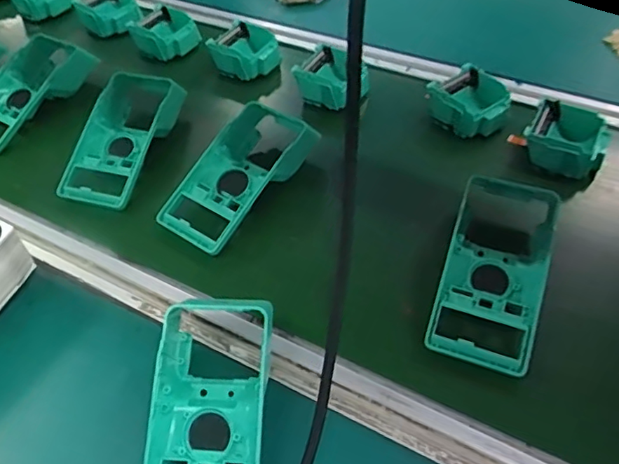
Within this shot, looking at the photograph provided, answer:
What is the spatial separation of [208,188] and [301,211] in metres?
0.10

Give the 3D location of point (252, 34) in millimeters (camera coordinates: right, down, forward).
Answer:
(-80, -272, 746)

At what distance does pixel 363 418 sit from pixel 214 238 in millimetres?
218

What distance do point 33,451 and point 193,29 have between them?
57.3 centimetres

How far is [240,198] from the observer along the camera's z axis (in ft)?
1.80

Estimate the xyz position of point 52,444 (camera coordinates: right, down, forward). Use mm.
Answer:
(-197, 163, 405)

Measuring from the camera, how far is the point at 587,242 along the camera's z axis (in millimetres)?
615

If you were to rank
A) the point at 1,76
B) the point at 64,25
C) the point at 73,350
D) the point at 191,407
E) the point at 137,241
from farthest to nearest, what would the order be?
the point at 64,25 > the point at 1,76 > the point at 137,241 > the point at 73,350 > the point at 191,407

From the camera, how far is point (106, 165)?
587 millimetres

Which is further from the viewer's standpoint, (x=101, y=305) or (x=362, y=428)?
(x=101, y=305)

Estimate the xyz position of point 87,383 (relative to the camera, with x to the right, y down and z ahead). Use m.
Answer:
(-0.181, 0.124, 0.434)

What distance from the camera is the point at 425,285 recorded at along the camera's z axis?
49.1 centimetres

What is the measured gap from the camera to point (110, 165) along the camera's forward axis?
58.7 centimetres

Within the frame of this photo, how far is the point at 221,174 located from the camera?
57.1 centimetres

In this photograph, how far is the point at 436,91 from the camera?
62.8 centimetres

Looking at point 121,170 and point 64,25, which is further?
point 64,25

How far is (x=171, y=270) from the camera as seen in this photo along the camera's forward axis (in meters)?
0.54

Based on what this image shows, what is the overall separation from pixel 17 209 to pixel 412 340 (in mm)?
434

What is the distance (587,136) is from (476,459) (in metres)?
0.38

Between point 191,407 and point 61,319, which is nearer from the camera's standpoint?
point 191,407

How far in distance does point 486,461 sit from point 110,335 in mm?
316

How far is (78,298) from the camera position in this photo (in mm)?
488

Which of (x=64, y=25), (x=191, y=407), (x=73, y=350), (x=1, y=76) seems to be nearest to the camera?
(x=191, y=407)
